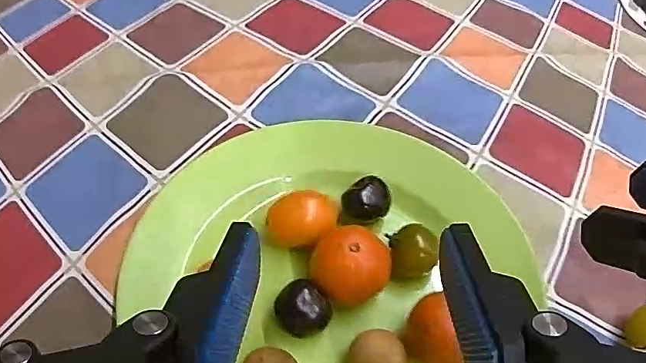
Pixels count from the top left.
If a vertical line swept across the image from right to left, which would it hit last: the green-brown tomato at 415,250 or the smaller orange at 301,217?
The smaller orange

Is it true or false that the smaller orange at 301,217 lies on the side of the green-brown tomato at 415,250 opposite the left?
False

